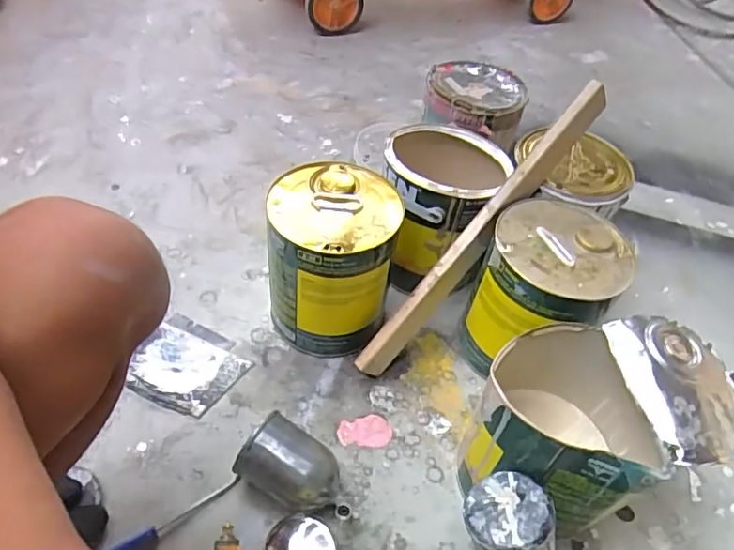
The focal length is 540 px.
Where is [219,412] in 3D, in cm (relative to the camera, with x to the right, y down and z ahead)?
(-18.5, 17.2, 67.2)

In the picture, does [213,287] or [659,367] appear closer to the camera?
[659,367]

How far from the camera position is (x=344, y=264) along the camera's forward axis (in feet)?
1.989

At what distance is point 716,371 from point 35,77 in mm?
1353

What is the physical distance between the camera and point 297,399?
69.7 cm

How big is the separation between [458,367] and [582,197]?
281 mm

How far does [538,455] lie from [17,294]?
1.508 ft

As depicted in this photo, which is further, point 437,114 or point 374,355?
point 437,114

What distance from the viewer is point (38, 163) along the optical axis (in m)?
0.949

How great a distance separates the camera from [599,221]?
667 millimetres

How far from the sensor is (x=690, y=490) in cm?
66.5

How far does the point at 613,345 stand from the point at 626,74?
3.674ft

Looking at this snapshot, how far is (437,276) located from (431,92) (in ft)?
1.131

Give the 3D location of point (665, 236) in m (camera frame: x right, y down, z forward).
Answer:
(0.542, -0.071, 0.974)

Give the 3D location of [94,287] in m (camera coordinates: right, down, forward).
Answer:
(-0.168, 0.008, 0.331)

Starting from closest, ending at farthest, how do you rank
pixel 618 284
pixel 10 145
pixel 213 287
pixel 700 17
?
1. pixel 618 284
2. pixel 213 287
3. pixel 10 145
4. pixel 700 17

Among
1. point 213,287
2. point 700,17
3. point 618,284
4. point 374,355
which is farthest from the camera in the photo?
point 700,17

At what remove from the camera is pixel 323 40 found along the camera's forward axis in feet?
4.671

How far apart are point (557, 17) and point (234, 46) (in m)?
0.960

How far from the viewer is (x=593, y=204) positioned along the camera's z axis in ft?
2.292

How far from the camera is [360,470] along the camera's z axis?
0.645 metres

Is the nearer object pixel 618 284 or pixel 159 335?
pixel 618 284

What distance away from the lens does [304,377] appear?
0.715 m
